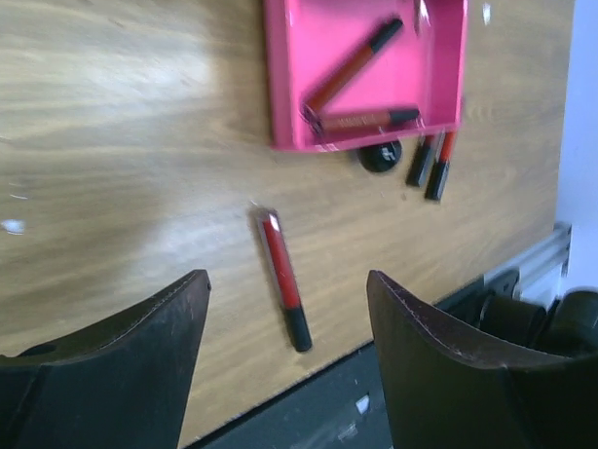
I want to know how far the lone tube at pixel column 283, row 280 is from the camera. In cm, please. Approx. 24.7 cm.
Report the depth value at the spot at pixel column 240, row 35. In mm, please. Approx. 214 mm.
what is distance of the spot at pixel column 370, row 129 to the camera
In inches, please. Approx. 10.3 in.
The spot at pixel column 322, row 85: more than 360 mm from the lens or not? Nope.
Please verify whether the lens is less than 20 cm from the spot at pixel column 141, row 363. Yep.
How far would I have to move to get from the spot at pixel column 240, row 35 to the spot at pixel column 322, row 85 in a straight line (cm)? Approx. 5.8 cm.
